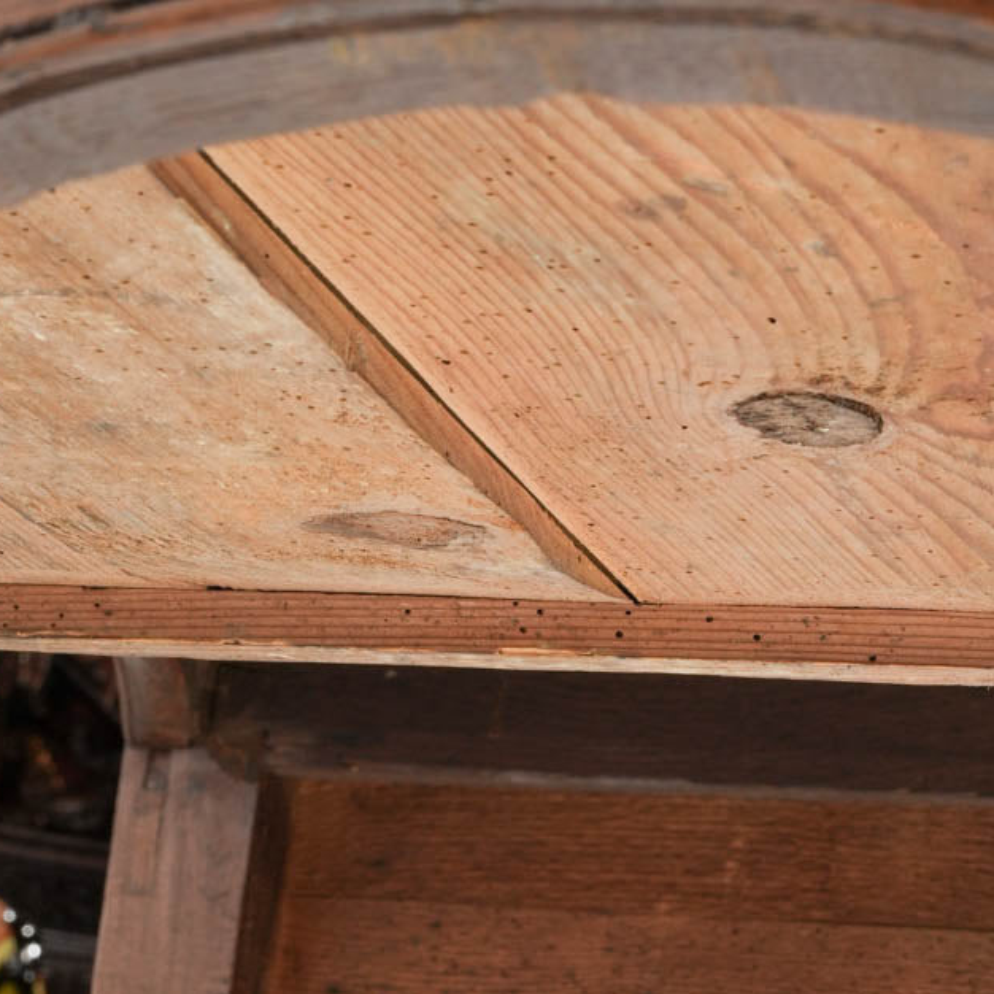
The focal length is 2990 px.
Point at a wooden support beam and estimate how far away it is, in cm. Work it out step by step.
Position in the image: (164, 699)
Endpoints: (116, 701), (211, 699)
Size in the image = √((211 - 116)² + (701 - 699)²) = 95 px
Physical size ≈ 4.0 cm
Depth = focal length · physical size / size in the image = 2990 · 4.0 / 95 = 125.9 cm
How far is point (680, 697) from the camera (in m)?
1.246
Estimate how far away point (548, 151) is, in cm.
69.9
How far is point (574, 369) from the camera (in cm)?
77.8
